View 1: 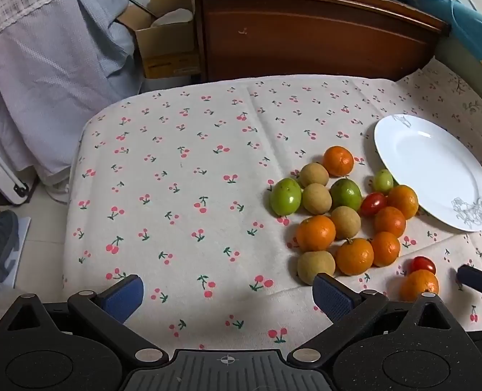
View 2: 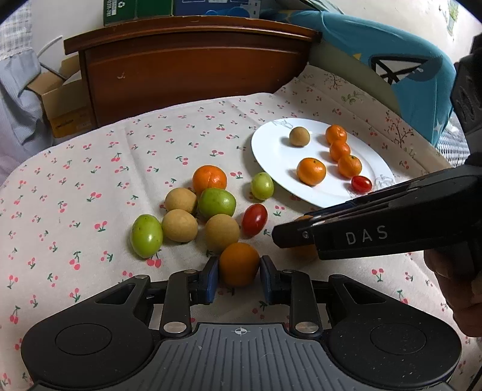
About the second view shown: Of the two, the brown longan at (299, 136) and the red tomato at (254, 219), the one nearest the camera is the red tomato.
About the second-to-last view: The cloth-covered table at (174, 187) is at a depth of 26.1 centimeters.
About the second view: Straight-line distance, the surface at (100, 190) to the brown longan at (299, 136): 25.6 centimeters.
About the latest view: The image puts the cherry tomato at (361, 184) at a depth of 23.8 centimeters.
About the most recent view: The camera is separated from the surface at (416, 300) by 15.3 centimeters.
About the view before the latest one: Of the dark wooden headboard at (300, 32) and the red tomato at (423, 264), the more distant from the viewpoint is the dark wooden headboard.
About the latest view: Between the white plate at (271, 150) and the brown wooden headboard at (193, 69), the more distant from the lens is the brown wooden headboard.
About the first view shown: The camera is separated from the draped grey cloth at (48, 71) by 39.8 centimeters.
